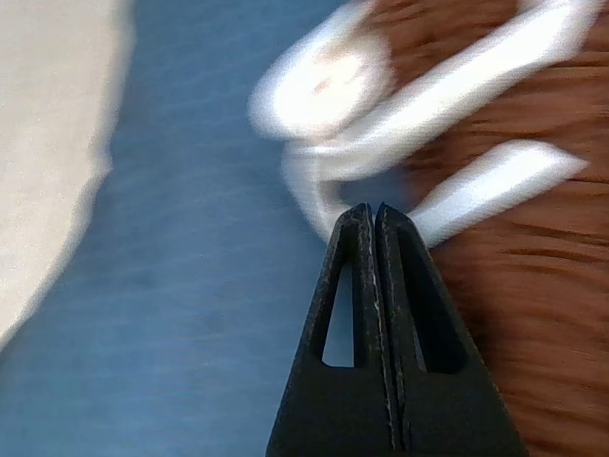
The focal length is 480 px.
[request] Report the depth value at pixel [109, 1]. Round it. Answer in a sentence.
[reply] It's 87 cm away.
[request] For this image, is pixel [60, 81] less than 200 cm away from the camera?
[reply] Yes.
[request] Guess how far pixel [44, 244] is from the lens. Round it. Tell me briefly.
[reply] 86 cm.
